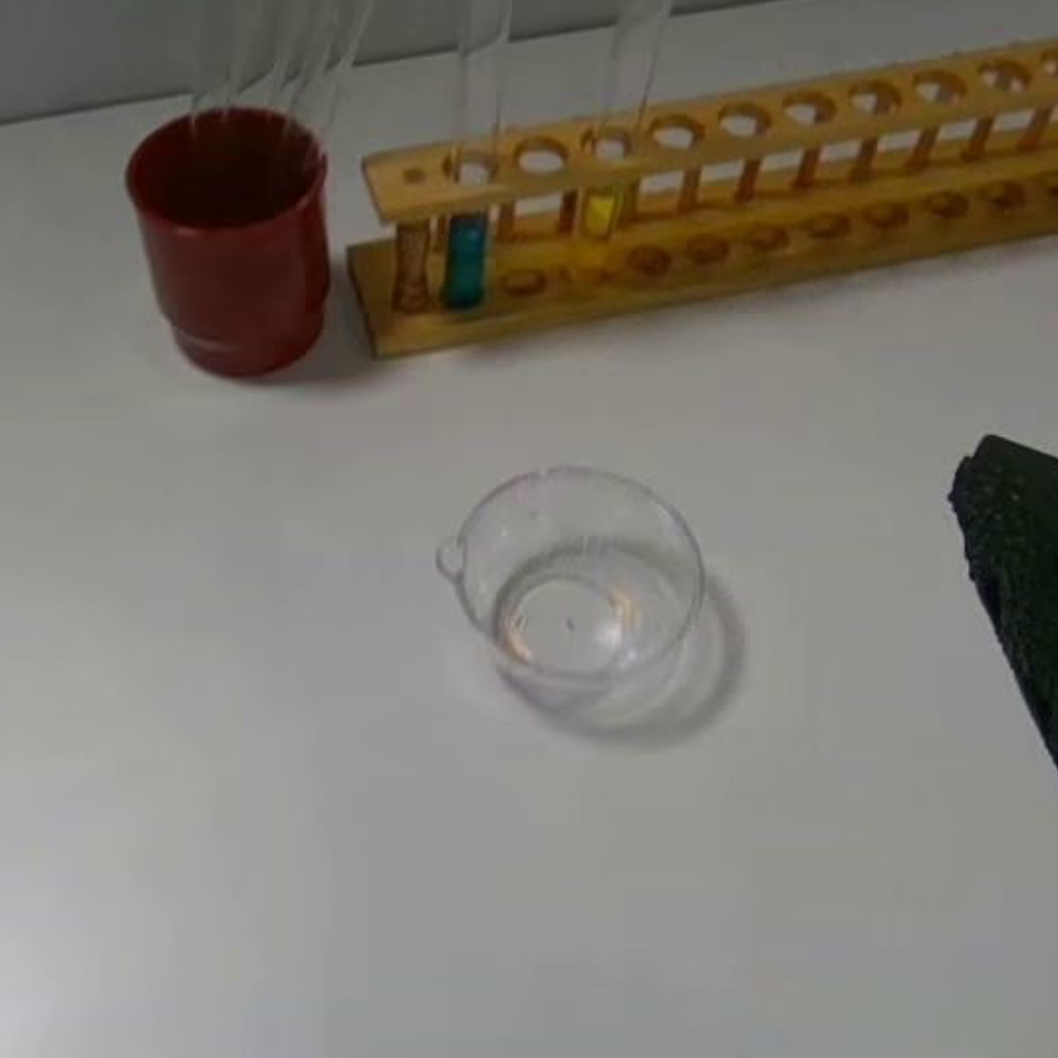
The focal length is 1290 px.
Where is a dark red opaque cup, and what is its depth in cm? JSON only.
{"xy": [223, 175], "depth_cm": 54.8}
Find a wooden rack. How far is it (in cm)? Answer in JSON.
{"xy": [999, 149], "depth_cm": 59.8}
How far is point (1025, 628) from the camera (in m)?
0.110
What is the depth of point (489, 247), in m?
0.537
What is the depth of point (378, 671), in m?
0.472
